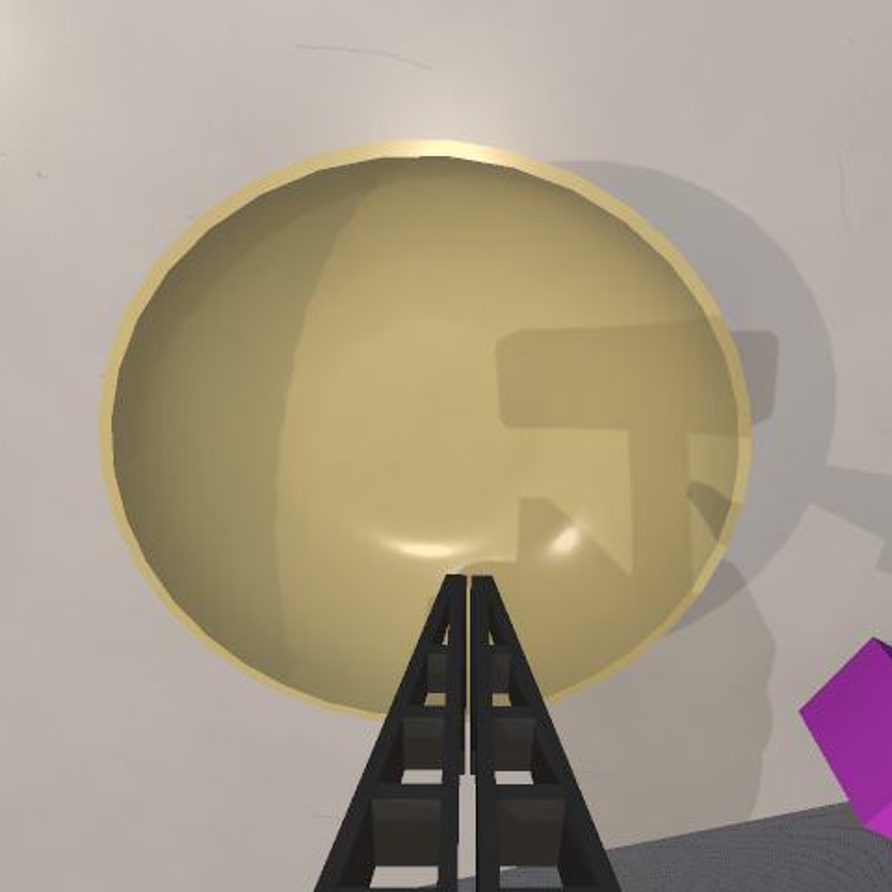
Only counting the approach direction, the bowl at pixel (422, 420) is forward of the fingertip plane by 9 centimeters.
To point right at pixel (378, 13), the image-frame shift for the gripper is up.
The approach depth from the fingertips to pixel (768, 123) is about 10 centimeters.
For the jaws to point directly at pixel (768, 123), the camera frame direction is up.
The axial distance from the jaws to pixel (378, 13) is 10 centimeters.
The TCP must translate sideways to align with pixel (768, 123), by 8 centimeters to the right.
